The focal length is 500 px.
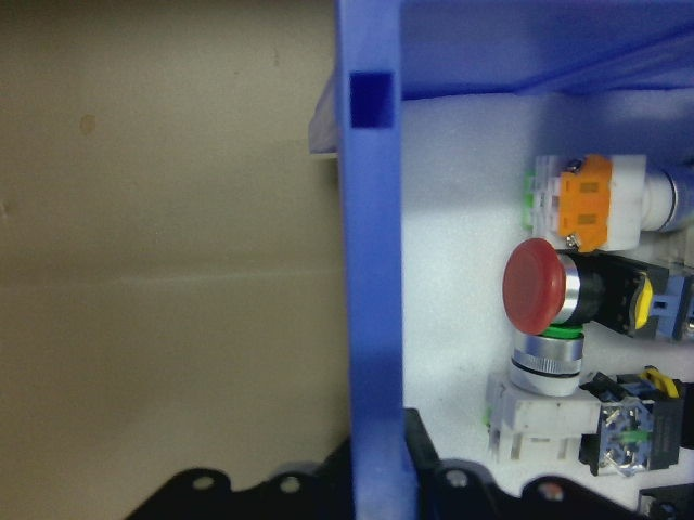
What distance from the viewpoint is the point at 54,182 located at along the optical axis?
0.251 meters

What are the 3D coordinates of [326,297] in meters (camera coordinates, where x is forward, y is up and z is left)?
(0.265, -0.020, 0.013)

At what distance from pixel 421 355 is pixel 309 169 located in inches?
4.33

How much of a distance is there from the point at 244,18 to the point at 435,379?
0.203 m

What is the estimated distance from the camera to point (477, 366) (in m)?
0.254

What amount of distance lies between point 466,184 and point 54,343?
0.225m

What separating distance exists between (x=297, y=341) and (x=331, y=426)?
52 millimetres

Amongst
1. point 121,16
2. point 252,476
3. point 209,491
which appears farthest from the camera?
point 252,476

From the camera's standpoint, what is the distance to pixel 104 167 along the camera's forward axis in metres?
0.251

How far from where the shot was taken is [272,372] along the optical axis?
27.0 cm

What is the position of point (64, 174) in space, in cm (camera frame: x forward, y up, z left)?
(25.1, 4.2, 14.4)

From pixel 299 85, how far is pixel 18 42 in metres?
0.137

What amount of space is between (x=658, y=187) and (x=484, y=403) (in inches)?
5.09

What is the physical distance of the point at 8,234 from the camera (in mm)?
253

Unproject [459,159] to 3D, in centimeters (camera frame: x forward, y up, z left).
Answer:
(23.5, 4.7, -5.0)

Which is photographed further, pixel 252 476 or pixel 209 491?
pixel 252 476

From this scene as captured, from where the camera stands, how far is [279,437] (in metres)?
0.277

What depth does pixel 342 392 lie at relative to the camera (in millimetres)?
273

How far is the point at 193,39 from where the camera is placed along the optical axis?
246 mm

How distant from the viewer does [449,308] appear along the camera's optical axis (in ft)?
0.813

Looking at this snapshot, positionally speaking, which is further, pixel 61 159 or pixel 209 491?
pixel 61 159

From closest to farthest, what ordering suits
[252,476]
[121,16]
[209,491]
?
[209,491] → [121,16] → [252,476]
